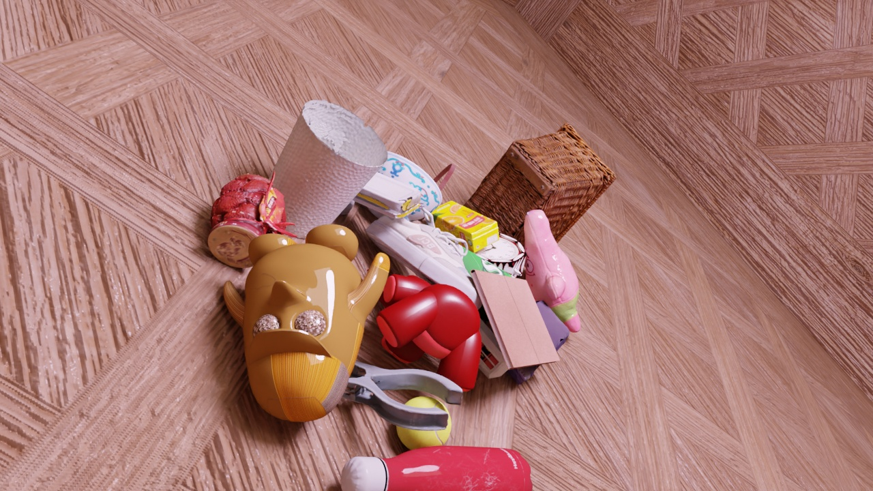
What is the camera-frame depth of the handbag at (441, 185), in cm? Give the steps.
Edges: (449, 164), (429, 211)
Actual size across the line of sight ~ 9.2 cm
Size in pixels = sqrt((449 - 429)**2 + (211 - 164)**2) = 51 px
Focal length ~ 630 px
Distance from the camera = focal length * actual size / size in pixels = 630 * 9.2 / 51 = 113.6 cm
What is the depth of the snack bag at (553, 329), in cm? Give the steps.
Edges: (551, 308), (519, 384)
Actual size across the line of sight ~ 13.5 cm
Size in pixels = sqrt((551 - 519)**2 + (384 - 308)**2) = 82 px
Distance from the camera = focal length * actual size / size in pixels = 630 * 13.5 / 82 = 103.7 cm
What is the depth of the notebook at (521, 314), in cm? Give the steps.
Edges: (488, 272), (506, 371)
Actual size across the line of sight ~ 14.7 cm
Size in pixels = sqrt((506 - 488)**2 + (371 - 272)**2) = 101 px
Distance from the camera = focal length * actual size / size in pixels = 630 * 14.7 / 101 = 91.7 cm
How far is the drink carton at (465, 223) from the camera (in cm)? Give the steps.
Edges: (438, 205), (492, 242)
Actual size across the line of sight ~ 11.5 cm
Size in pixels = sqrt((492 - 438)**2 + (242 - 205)**2) = 65 px
Distance from the camera = focal length * actual size / size in pixels = 630 * 11.5 / 65 = 111.5 cm
